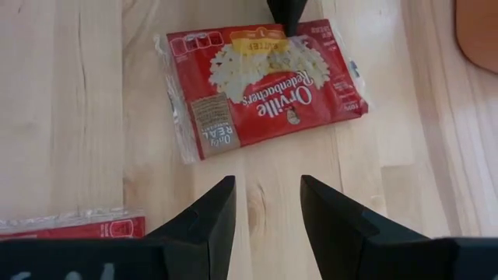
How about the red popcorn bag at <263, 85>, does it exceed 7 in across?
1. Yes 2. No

2

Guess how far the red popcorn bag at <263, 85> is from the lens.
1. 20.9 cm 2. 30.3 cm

1

